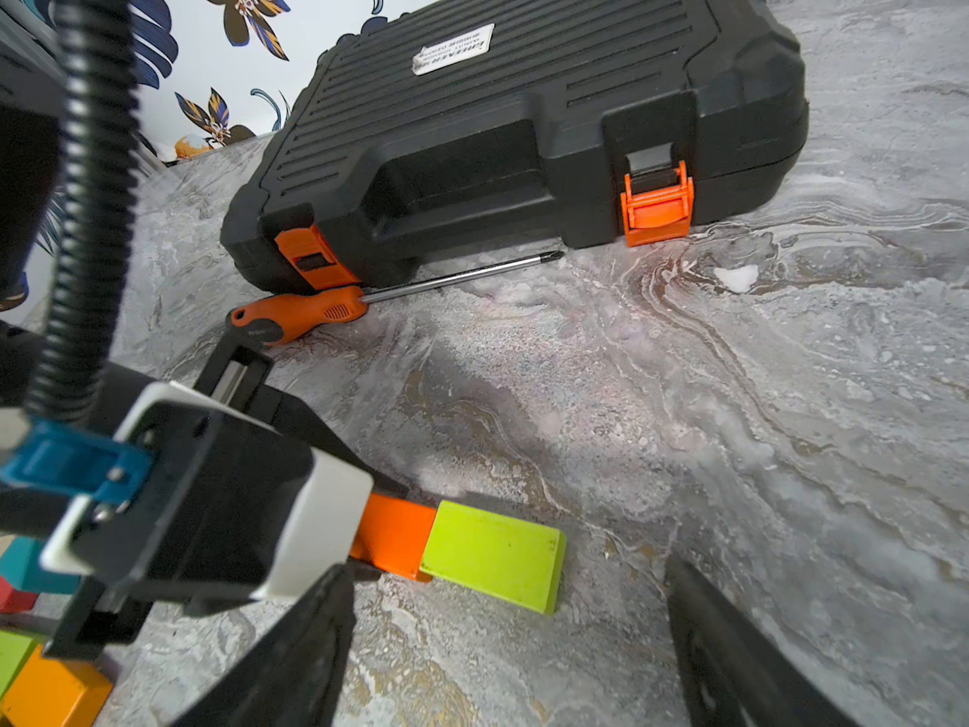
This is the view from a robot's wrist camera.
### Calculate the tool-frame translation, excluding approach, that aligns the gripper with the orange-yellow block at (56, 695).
23.7cm left and 15.3cm down

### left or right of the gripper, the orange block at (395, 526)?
left

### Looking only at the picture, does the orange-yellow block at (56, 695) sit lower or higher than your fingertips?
lower

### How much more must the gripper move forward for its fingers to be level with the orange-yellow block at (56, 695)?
~5.0cm

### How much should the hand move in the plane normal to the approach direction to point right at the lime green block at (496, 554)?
0.8cm left and 6.0cm down

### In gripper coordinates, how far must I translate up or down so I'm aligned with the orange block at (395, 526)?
6.7cm down

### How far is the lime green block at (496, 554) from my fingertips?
~8.3cm

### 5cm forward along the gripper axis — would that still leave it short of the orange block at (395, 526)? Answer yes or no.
yes

